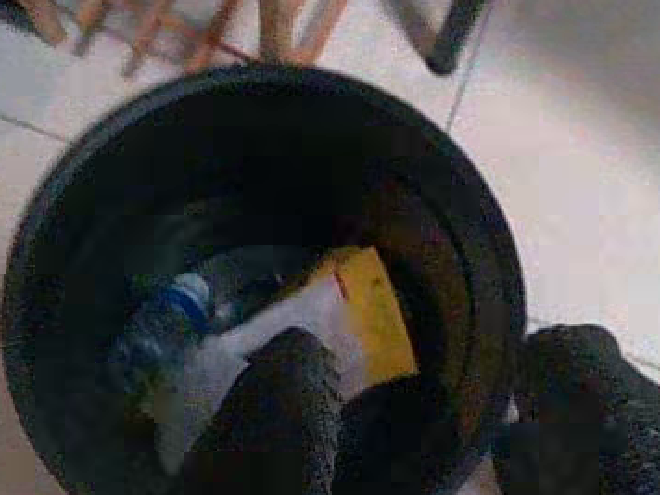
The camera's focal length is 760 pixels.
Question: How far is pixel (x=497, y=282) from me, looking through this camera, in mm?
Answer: 386mm

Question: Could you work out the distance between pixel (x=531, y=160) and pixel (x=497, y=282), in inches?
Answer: 11.7in

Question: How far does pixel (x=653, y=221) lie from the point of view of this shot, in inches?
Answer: 25.7in

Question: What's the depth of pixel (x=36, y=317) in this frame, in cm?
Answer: 37.2cm

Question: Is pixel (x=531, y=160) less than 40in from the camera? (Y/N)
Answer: Y

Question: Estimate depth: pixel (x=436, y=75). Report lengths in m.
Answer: 0.666m

